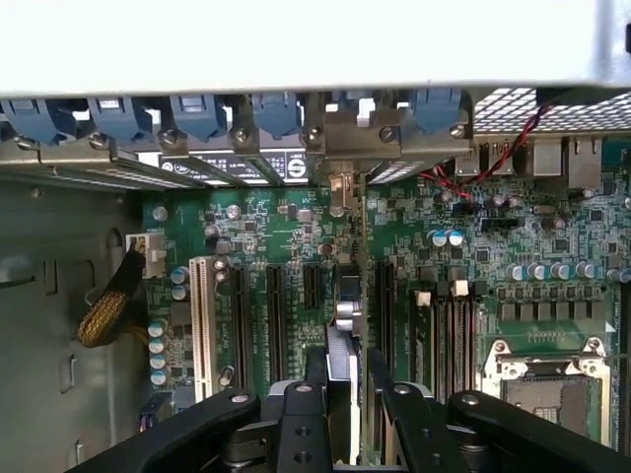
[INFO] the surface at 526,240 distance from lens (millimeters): 221
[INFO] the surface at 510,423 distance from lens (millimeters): 88
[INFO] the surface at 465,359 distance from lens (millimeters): 222
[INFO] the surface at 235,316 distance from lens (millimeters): 216
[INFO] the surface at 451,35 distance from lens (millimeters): 67
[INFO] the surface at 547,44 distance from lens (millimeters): 67
